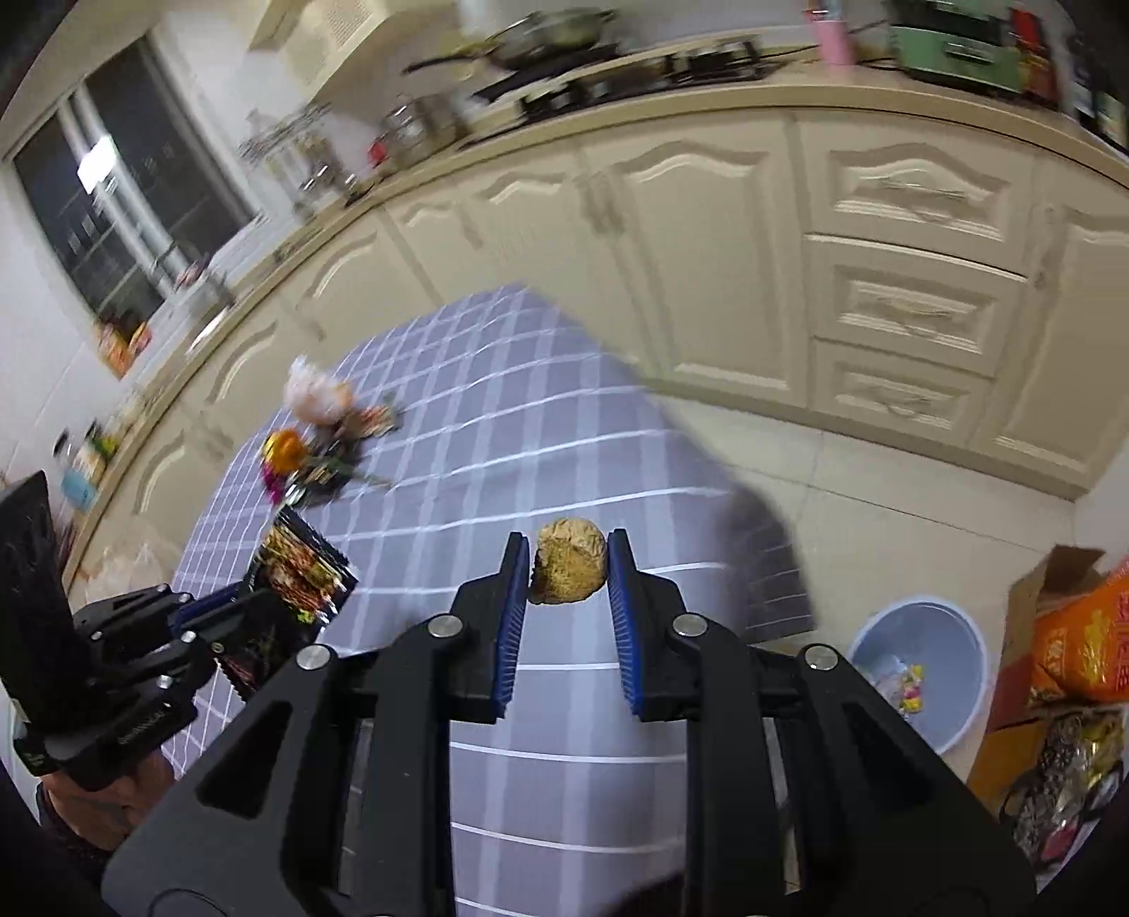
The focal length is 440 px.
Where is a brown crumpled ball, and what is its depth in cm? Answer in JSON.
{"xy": [569, 569], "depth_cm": 11.4}
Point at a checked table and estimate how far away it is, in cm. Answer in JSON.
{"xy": [565, 452], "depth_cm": 23.2}
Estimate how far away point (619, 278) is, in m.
0.944
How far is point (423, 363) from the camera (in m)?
0.363
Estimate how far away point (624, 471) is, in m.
0.210
